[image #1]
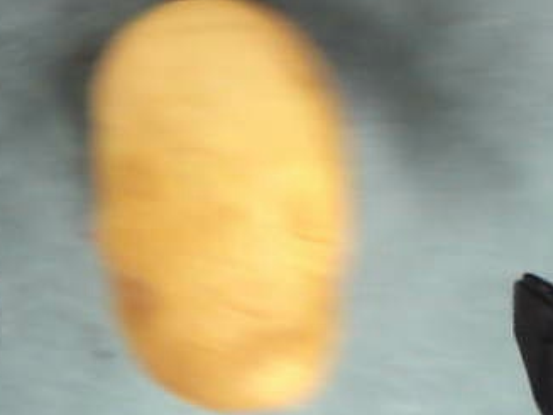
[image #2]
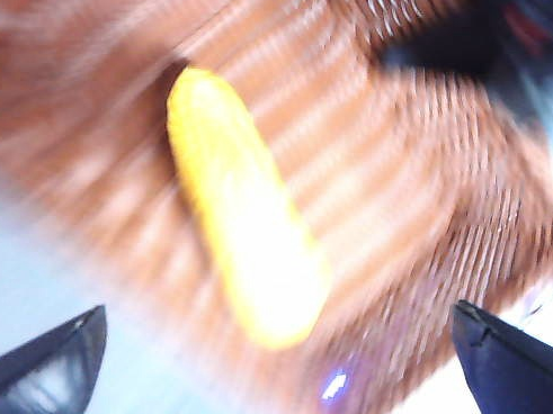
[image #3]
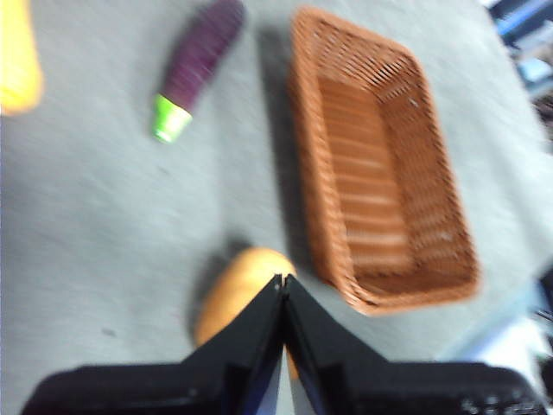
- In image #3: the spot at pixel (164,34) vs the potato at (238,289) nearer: The potato at (238,289).
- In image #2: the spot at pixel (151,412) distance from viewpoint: 32.0 cm.
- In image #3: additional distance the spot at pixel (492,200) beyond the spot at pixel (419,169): 15.6 cm.
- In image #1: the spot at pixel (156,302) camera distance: 16.2 cm.
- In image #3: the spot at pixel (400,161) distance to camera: 46.0 cm.
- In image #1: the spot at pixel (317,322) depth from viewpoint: 16.5 cm.
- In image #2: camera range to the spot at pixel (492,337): 10.9 cm.
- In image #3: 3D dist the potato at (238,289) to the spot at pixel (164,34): 24.7 cm.
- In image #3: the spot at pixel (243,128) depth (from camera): 37.0 cm.
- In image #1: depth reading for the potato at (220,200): 15.5 cm.
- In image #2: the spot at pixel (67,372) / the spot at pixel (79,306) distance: 21.2 cm.
